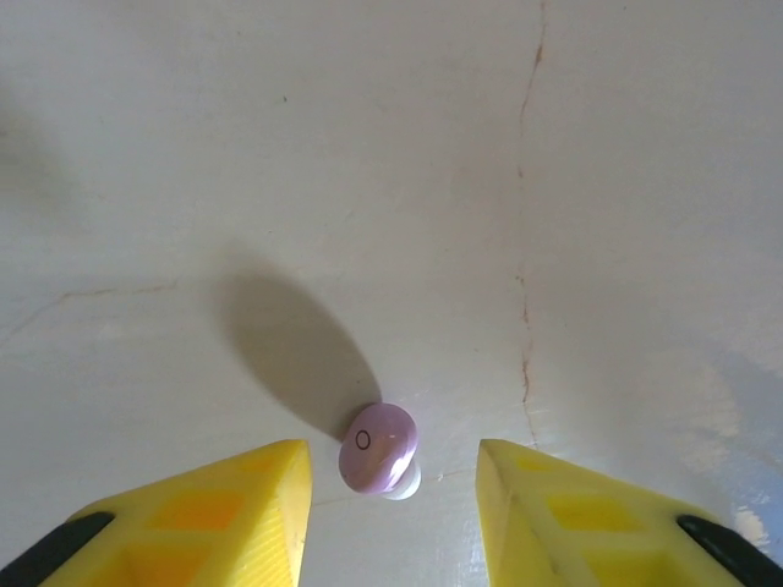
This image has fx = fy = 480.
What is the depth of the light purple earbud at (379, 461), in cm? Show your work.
True size ≈ 2.0 cm
Opposite edges: (379, 404), (379, 494)
Apparent size = 494 − 404 = 90 px
Depth = focal length × true size ÷ apparent size = 480 × 2.0 ÷ 90 = 10.7 cm
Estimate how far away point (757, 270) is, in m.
0.13
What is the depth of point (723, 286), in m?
0.13
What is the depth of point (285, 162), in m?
0.09
